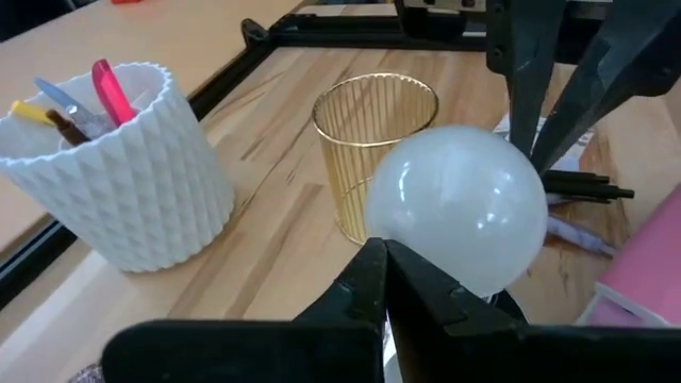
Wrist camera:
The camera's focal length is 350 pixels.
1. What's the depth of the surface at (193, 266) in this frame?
10.6 in
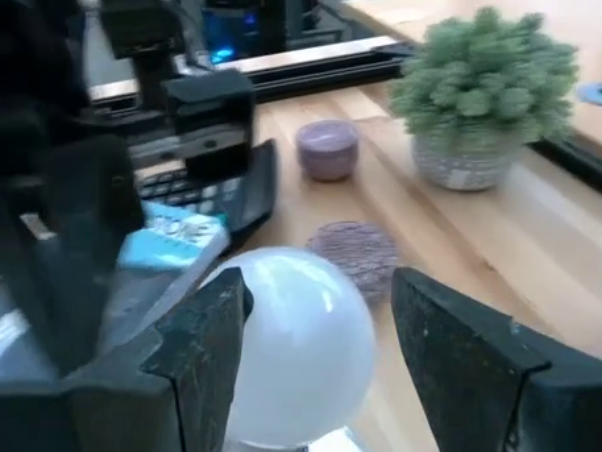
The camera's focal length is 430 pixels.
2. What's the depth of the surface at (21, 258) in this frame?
5.2 in
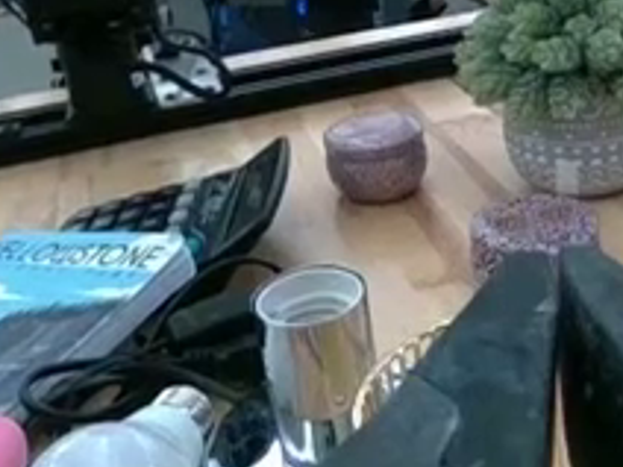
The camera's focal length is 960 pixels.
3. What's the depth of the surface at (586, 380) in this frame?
3.4 in
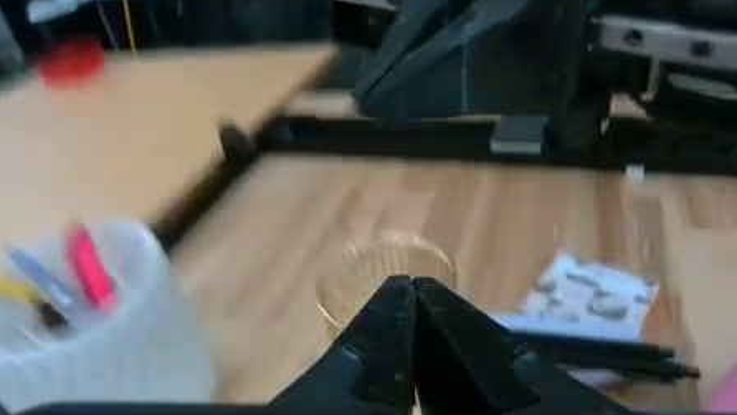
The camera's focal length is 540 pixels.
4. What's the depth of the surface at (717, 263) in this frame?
16.3 in
